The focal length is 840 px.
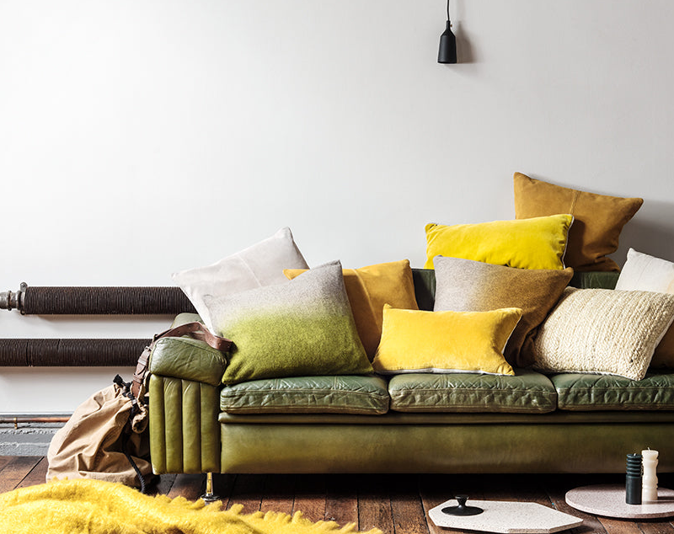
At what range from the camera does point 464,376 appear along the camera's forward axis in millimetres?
3182

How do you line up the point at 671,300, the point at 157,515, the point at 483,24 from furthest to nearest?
the point at 483,24 > the point at 671,300 > the point at 157,515

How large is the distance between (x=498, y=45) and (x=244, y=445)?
226cm

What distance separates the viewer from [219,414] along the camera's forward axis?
3.15 meters

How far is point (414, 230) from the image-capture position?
411cm

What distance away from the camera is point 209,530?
267 cm

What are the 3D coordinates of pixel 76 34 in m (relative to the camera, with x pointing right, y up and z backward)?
(-1.25, 1.12, -4.04)

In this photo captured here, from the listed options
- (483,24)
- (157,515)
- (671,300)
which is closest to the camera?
(157,515)

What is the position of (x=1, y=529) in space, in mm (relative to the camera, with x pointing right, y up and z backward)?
(-1044, -816, -2633)

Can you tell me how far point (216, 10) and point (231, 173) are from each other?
781 mm

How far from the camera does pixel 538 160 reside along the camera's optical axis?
13.4 feet

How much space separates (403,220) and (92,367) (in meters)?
1.68

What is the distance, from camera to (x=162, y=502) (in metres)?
2.89

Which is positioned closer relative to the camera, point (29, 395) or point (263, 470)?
point (263, 470)

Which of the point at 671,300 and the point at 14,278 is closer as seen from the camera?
the point at 671,300

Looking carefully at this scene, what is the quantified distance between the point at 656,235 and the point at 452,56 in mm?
1332

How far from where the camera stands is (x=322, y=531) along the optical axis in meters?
2.80

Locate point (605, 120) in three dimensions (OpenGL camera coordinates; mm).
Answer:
(1300, 708, -4067)

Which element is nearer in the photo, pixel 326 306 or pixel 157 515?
pixel 157 515

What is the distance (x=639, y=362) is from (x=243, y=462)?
153cm

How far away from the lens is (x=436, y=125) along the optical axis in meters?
4.08

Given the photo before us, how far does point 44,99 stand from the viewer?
4.06m

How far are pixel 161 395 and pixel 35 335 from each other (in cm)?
128
